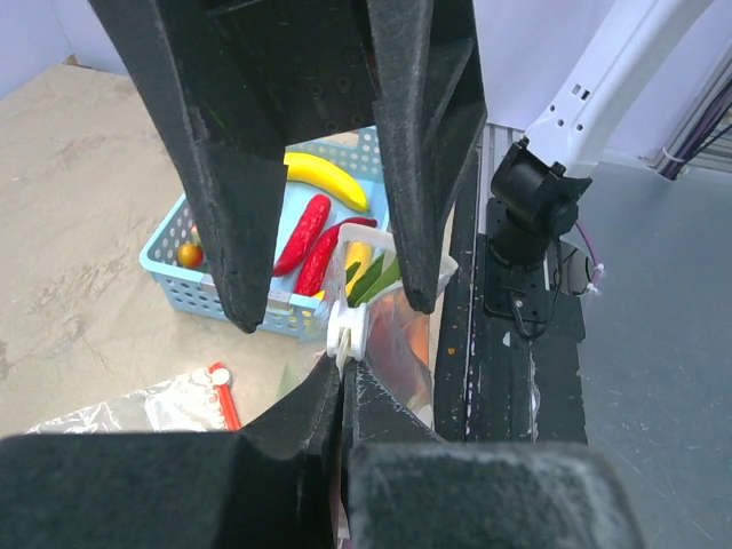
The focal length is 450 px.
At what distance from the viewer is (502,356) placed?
460mm

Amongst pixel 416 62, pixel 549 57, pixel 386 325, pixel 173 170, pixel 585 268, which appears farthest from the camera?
pixel 549 57

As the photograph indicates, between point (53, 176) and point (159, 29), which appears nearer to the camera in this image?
point (159, 29)

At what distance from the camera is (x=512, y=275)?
0.525 meters

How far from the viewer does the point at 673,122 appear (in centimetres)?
67.0

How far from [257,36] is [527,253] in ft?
1.431

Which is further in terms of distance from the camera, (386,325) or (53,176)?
(53,176)

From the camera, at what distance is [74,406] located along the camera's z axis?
38.6cm

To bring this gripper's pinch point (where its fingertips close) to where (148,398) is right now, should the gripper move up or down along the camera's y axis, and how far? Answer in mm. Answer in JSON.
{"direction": "down", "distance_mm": 83}

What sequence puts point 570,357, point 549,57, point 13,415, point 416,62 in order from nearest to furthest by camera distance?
point 416,62 → point 13,415 → point 570,357 → point 549,57

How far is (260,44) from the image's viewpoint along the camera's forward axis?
0.134 meters

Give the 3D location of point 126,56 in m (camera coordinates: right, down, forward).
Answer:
(-0.060, -0.054, 0.108)

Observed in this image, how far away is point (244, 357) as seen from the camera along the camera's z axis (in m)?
0.434

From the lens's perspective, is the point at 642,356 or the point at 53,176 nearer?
the point at 642,356

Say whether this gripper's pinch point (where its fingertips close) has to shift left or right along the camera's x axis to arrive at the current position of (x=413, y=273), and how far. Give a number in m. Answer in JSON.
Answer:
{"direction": "right", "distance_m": 0.018}

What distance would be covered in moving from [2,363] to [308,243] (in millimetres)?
311

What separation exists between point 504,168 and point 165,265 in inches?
13.33

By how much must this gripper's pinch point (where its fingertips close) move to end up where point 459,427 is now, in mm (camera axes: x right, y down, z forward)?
(89, 113, 262)

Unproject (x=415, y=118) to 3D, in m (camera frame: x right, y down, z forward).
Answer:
(0.010, -0.035, 0.096)

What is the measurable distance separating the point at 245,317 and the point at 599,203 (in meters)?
0.646

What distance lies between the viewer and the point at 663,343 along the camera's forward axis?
1.595 ft

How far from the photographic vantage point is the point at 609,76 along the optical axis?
365 mm

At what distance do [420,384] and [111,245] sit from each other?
1.531 feet

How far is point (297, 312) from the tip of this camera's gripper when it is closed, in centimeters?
26.3

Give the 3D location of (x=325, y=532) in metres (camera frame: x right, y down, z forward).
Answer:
(-0.007, 0.038, 0.067)

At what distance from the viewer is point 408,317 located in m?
0.159

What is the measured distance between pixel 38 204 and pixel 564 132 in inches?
23.62
